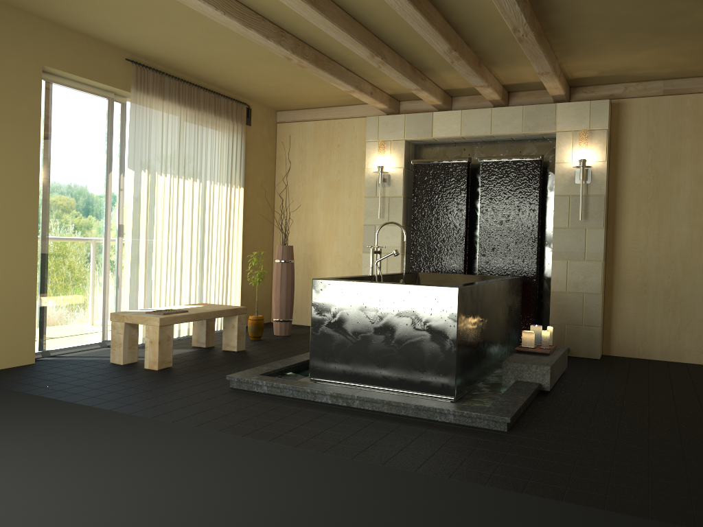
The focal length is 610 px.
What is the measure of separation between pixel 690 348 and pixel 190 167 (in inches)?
202

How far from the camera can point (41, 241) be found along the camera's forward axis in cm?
494

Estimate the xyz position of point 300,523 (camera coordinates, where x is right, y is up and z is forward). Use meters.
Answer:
(-0.18, -0.95, 2.15)

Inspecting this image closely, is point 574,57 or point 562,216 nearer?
point 574,57

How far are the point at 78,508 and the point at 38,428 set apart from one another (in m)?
1.10

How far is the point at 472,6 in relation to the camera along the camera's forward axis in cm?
418

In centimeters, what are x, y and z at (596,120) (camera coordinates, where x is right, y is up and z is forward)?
(230, 126, 571)

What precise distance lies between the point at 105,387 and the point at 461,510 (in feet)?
8.79

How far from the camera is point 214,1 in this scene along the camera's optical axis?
3.98 meters

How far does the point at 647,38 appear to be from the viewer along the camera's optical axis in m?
4.68

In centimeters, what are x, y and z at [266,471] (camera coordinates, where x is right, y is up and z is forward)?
(-37, -94, 264)

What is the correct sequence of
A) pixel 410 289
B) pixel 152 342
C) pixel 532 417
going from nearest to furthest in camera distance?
pixel 532 417 < pixel 410 289 < pixel 152 342

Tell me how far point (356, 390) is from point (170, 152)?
3.32 m

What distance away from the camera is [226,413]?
3510 mm

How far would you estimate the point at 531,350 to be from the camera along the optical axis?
4.65m

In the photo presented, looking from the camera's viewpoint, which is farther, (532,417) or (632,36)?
(632,36)

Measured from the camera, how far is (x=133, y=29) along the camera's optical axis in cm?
486

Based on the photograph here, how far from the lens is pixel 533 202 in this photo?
5977mm

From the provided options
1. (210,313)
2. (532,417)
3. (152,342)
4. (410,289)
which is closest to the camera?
(532,417)

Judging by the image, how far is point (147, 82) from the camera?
18.5 ft

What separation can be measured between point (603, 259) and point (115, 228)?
15.0 feet

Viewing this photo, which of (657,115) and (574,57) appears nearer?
(574,57)

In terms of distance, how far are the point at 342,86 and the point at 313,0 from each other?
1.89 metres
